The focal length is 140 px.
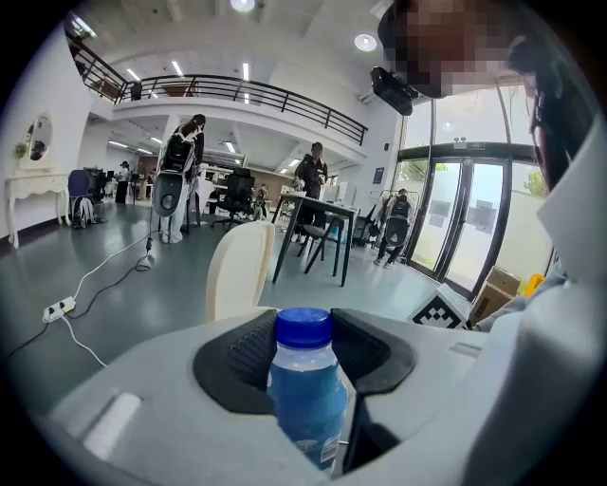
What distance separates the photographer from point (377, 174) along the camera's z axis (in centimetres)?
337.5

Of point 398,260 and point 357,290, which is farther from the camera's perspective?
point 398,260

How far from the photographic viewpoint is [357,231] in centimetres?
372.4

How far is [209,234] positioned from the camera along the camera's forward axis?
183.5cm

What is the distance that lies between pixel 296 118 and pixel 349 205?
9.376 ft

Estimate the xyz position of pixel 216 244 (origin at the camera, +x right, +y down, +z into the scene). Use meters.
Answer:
(-1.038, 0.053, 1.604)

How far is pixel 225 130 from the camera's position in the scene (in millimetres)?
3514

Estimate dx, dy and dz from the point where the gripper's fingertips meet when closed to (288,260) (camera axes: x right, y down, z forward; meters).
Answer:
(-0.159, 0.188, 1.563)

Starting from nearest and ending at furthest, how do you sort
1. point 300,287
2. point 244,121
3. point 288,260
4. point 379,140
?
point 300,287 → point 288,260 → point 244,121 → point 379,140

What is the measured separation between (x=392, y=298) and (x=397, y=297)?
10.0 cm

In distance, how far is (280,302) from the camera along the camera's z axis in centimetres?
94.1

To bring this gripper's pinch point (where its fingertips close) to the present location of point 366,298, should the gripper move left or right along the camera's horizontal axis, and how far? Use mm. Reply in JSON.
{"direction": "right", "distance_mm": 590}

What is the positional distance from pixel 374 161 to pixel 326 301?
405.7 cm

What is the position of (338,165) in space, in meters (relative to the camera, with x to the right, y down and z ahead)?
(1.393, -2.845, 5.010)

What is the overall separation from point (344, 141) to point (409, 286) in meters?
3.796

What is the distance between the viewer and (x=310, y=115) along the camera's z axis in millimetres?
3195

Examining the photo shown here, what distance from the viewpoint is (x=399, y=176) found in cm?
307.1

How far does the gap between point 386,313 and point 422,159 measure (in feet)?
11.535

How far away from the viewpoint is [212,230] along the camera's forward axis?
2.082 metres

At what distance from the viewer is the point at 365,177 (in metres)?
3.770

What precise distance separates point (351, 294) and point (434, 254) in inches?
92.34

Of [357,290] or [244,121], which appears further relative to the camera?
[244,121]

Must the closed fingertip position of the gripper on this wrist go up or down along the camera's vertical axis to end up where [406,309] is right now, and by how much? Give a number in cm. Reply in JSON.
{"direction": "down", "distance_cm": 60.3}

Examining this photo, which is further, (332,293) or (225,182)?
(225,182)

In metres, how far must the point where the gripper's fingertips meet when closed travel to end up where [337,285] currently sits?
1.332

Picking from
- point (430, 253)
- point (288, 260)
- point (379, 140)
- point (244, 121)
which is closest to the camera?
point (288, 260)

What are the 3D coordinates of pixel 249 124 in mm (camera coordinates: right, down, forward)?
(-1231, -2757, 2761)
